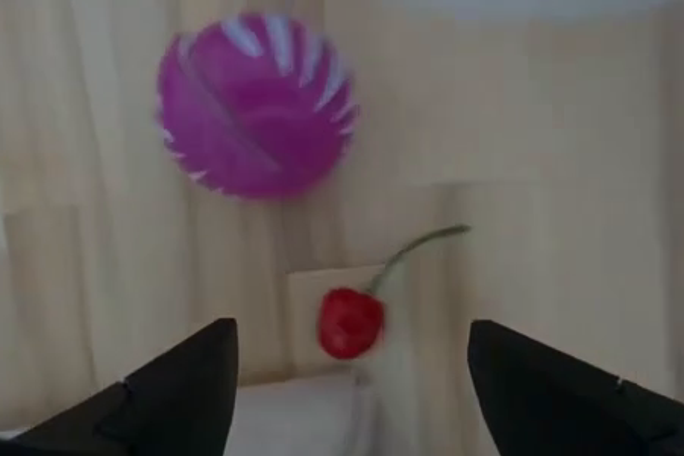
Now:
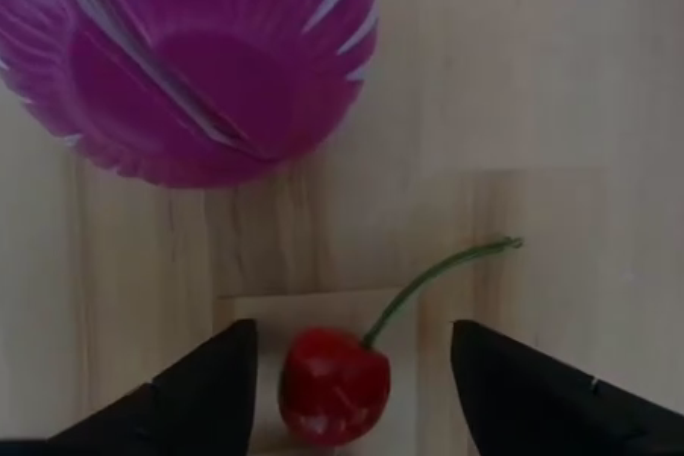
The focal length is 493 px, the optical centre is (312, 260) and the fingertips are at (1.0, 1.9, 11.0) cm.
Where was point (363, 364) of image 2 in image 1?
[368, 306]
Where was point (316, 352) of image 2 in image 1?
[338, 301]
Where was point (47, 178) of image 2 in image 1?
[174, 200]
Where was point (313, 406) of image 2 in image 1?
[337, 331]
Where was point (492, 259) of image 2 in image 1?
[454, 242]
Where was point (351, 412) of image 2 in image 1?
[361, 336]
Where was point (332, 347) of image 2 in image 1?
[349, 298]
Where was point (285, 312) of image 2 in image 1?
[319, 282]
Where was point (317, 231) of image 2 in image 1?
[337, 228]
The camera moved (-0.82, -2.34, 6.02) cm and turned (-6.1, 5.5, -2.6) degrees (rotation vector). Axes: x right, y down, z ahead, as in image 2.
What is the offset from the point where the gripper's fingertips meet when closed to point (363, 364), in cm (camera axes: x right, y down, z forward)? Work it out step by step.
Match in image 1: (368, 306)
Lens distortion: small
Corrected for the turn = (368, 306) rotated by (6.1, -5.5, 2.6) degrees = (319, 255)
Parallax in y = 255 − 364 = -109 px
Pixels from centre = 255 − 260 = -5 px
Depth = (focal length × move down − pixels from centre × move ahead) ÷ parallax = (493 × (-2.34) − (-5) × 6.02) ÷ (-109) = (-1153.62 − (-30.1)) ÷ (-109) = -1123.52 ÷ (-109) = 10.3 cm
Right of the camera = (x − centre x) × depth ÷ focal length = (363 − 312) × 10.3 ÷ 493 = 1.1 cm
Down from the camera = (y − centre y) × depth ÷ focal length = (364 − 260) × 10.3 ÷ 493 = 2.2 cm
From the fingertips = (right, down, depth) − fingertips = (1.1, 2.2, 10.3) − (1.0, 1.9, 11.0) = (0.1, 0.3, -0.7) cm
Would closing now pinch that exact spot? yes
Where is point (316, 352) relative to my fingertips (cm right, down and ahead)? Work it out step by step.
Match in image 1: (338, 301)
Lens distortion: small
Corrected for the turn = (338, 301) rotated by (6.1, -5.5, 2.6) degrees = (290, 248)
Parallax in y = 248 − 352 = -104 px
Pixels from centre = 248 − 260 = -12 px
Depth = (focal length × move down − pixels from centre × move ahead) ÷ parallax = (493 × (-2.34) − (-12) × 6.02) ÷ (-104) = (-1153.62 − (-72.24)) ÷ (-104) = -1081.38 ÷ (-104) = 10.4 cm
Right of the camera = (x − centre x) × depth ÷ focal length = (316 − 312) × 10.4 ÷ 493 = 0.1 cm
Down from the camera = (y − centre y) × depth ÷ focal length = (352 − 260) × 10.4 ÷ 493 = 1.9 cm
From the fingertips = (right, down, depth) − fingertips = (0.1, 1.9, 10.4) − (1.0, 1.9, 11.0) = (-0.9, 0.0, -0.6) cm
Would closing now pinch that exact spot? yes
